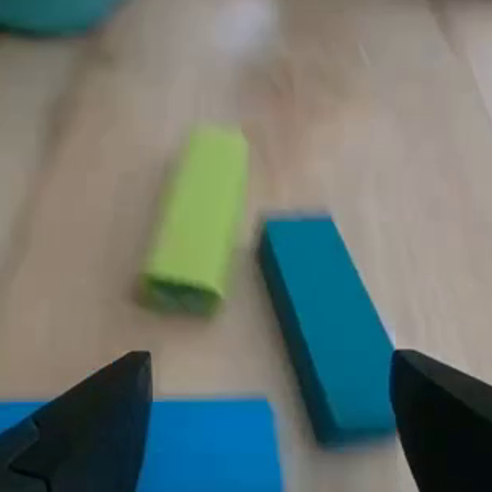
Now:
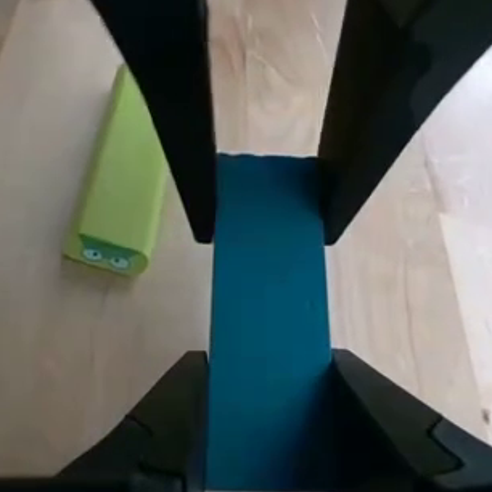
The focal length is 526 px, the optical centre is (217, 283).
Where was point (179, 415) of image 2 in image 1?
on the gripper
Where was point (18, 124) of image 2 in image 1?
[90, 166]
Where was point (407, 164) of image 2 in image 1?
[477, 150]
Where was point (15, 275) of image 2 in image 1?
[91, 282]
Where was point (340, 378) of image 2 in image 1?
on the gripper
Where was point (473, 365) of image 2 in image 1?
out of view
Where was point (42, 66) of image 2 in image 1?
[109, 121]
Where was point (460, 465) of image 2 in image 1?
on the gripper
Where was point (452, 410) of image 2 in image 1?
out of view
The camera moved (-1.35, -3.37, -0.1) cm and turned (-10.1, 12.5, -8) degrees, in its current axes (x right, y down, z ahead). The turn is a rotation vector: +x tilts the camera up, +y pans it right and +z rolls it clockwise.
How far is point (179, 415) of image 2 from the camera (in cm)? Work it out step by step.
Match in image 1: it moves with the camera, so can't triangulate
Depth by eye ≈ 7.6 cm
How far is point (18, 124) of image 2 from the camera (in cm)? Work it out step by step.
Match in image 1: (90, 166)
Lens distortion: small
Corrected for the turn = (90, 166) rotated by (10.1, -12.5, 8) degrees = (-25, 21)
Disparity in y = 21 − 124 = -103 px
Pixels from centre = 21 − 283 = -262 px
Depth = (focal length × move down − pixels from centre × move ahead) ÷ disparity = (526 × (-3.37) − (-262) × (-0.1)) ÷ (-103) = (-1772.62 − 26.2) ÷ (-103) = -1798.82 ÷ (-103) = 17.5 cm
